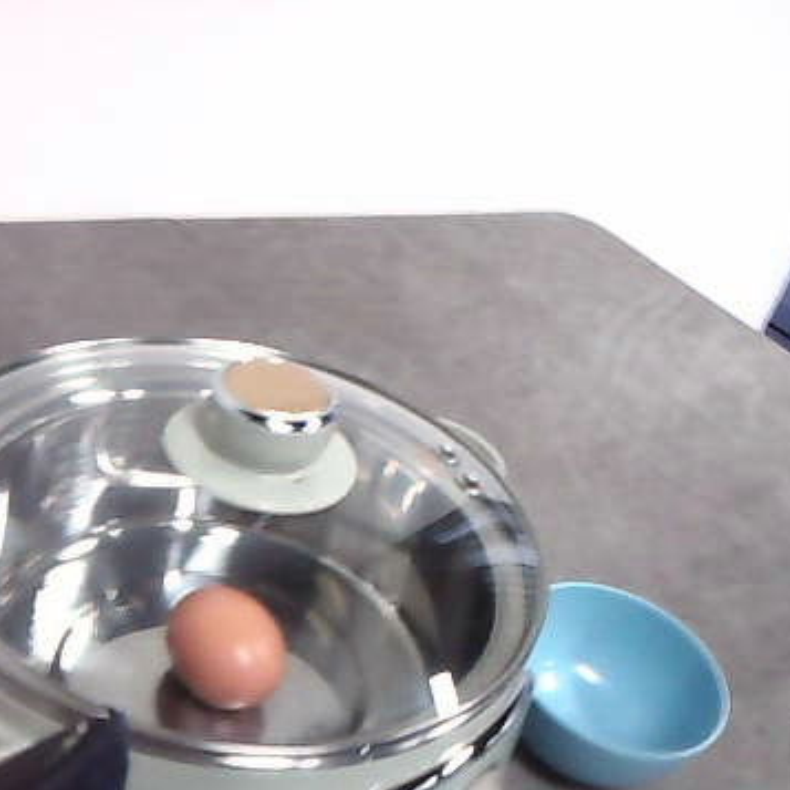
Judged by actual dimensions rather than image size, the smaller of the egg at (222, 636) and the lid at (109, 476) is the egg.
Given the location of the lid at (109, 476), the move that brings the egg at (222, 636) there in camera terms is 5.4 centimetres to the left, 6.5 centimetres up and 2.6 centimetres forward.
